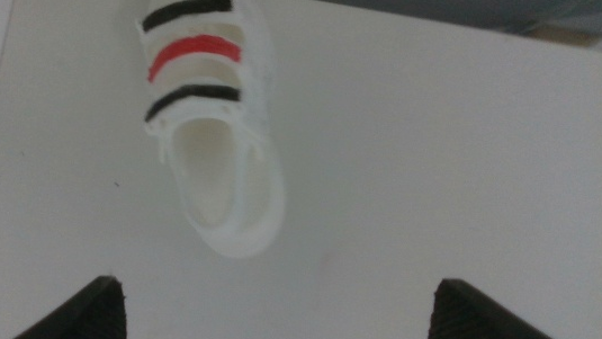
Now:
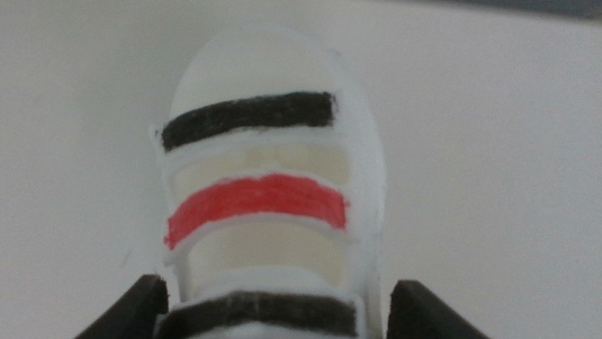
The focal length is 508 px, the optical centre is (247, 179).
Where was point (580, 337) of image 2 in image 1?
[426, 243]
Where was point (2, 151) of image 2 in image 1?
[27, 108]
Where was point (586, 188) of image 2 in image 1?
[434, 141]
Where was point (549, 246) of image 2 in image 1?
[408, 180]
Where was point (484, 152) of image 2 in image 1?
[367, 115]
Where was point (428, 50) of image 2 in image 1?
[332, 42]
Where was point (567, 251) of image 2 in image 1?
[419, 184]
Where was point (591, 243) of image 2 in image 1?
[435, 179]
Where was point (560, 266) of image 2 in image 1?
[414, 194]
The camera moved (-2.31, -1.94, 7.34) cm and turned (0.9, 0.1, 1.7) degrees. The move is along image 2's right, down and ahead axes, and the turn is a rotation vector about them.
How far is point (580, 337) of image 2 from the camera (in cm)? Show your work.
Same point in image 1: (426, 243)
Lens distortion: small
With the camera's turn undone = (426, 243) rotated by (-0.9, -0.1, -1.7) degrees = (427, 246)
Parallax in x = 427 − 580 = -153 px
Pixels from centre = 427 − 247 = 180 px
Depth = (focal length × move right − pixels from centre × move ahead) ÷ parallax = (508 × (-2.31) − 180 × 7.34) ÷ (-153) = (-1173.48 − 1321.2) ÷ (-153) = -2494.68 ÷ (-153) = 16.3 cm
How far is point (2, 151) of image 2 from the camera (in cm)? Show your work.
Same point in image 1: (27, 108)
Lens distortion: small
With the camera's turn undone = (27, 108) rotated by (-0.9, -0.1, -1.7) degrees = (24, 123)
Parallax in y = 123 − 151 = -28 px
Pixels from centre = 123 − 179 = -56 px
Depth = (focal length × move down − pixels from centre × move ahead) ÷ parallax = (508 × (-1.94) − (-56) × 7.34) ÷ (-28) = (-985.52 − (-411.04)) ÷ (-28) = -574.48 ÷ (-28) = 20.5 cm
